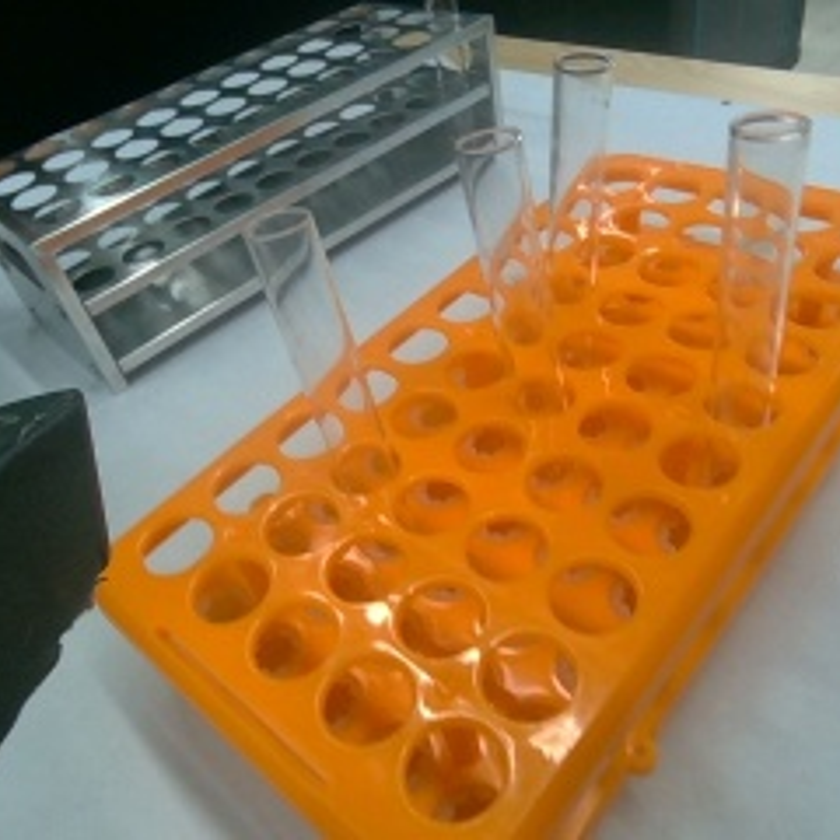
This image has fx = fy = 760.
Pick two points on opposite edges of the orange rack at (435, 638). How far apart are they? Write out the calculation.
Actual span ≈ 12.8 cm
Edges: (413, 301), (721, 627)
Span in the image = sqrt((721 - 413)^2 + (627 - 301)^2) = 448 px
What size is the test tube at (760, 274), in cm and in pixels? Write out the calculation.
Actual span ≈ 7.2 cm
Edges: (750, 426), (771, 112)
Span in the image = sqrt((771 - 750)^2 + (426 - 112)^2) = 315 px
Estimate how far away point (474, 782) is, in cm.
13.7
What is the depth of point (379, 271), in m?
0.355
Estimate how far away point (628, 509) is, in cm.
17.4
